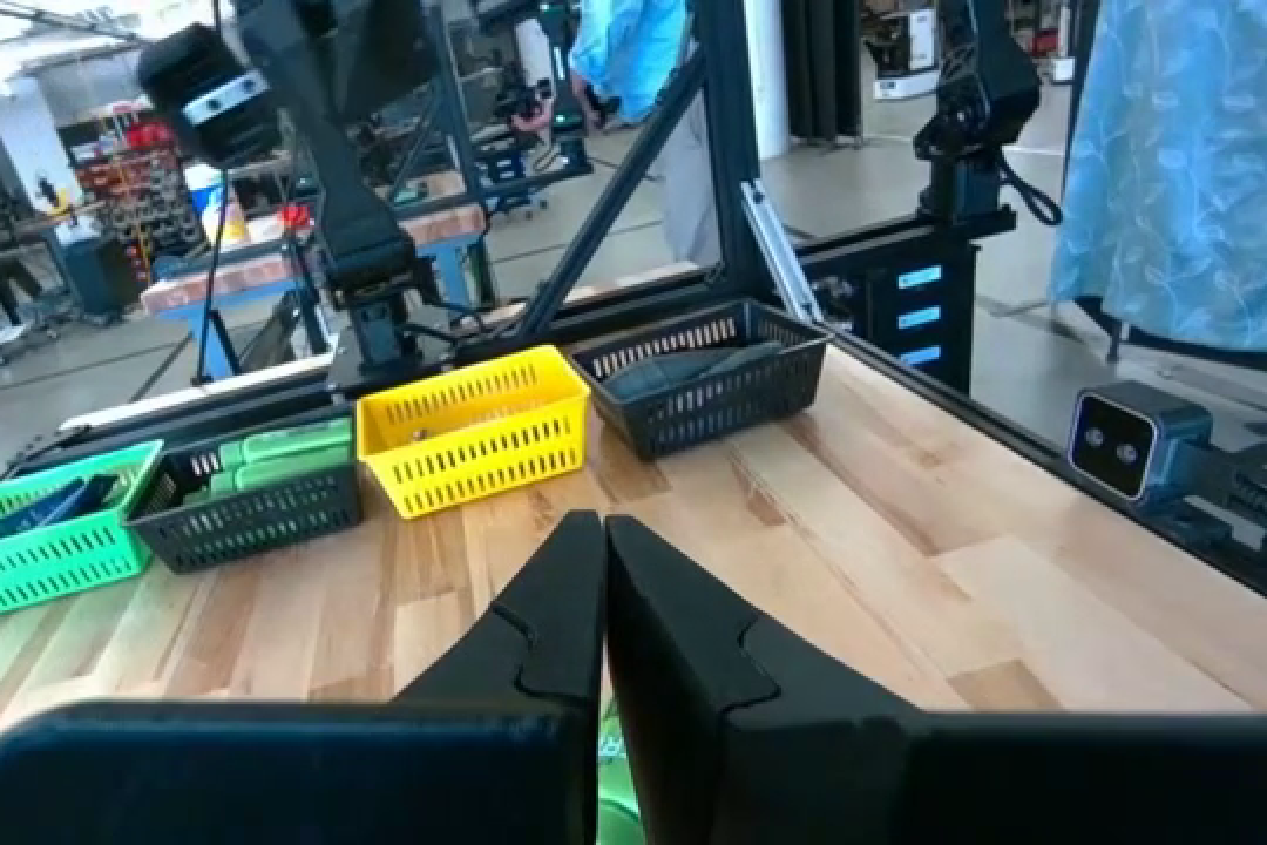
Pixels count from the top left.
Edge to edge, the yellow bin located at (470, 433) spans 5.7 inches.
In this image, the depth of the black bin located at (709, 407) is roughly 19.8 inches.
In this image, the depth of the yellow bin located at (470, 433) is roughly 19.0 inches.
